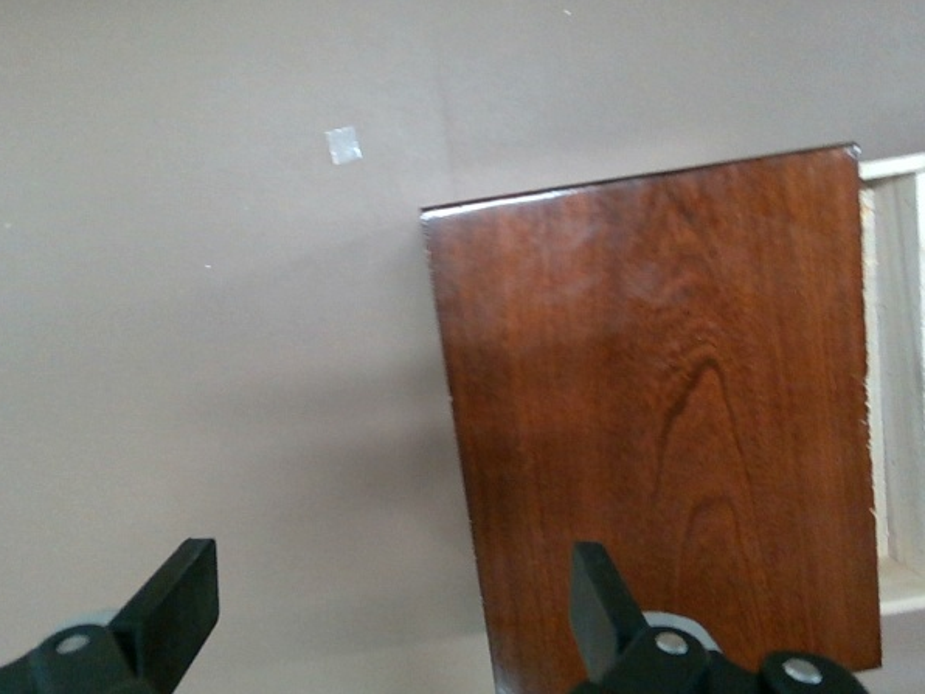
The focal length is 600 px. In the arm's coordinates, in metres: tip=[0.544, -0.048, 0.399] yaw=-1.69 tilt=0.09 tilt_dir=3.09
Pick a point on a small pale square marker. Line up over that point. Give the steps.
Small pale square marker: pixel (343, 143)
Going straight down, the gripper lands at: (419, 319)
Gap right in the picture ~ -0.064 m
Gap up in the picture ~ 0.162 m
Picture right, in the arm's axes = (cos(yaw), sin(yaw)) = (cos(-1.69), sin(-1.69)) = (-0.119, -0.993)
Picture up, in the arm's axes = (-sin(yaw), cos(yaw)) = (0.993, -0.119)
Move = gap right * picture right + gap up * picture up = -0.064 * (-0.119, -0.993) + 0.162 * (0.993, -0.119) = (0.168, 0.044) m
Goal = tip + move = (0.544, -0.048) + (0.168, 0.044) = (0.712, -0.004) m
Length of the move = sqrt(0.168**2 + 0.044**2) = 0.174 m
Lined up to begin with (within 0.02 m)? 0.174 >= 0.02, so no
